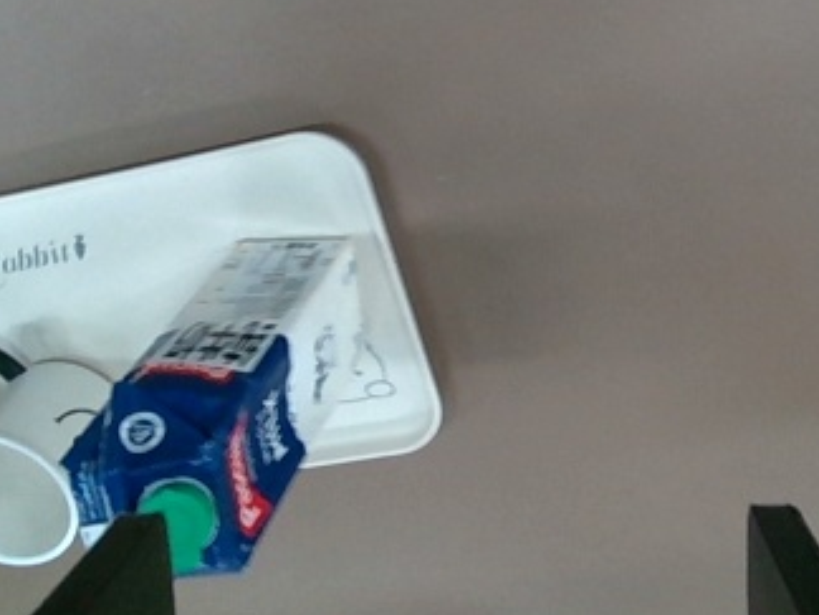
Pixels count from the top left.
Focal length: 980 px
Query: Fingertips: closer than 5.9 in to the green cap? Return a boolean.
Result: false
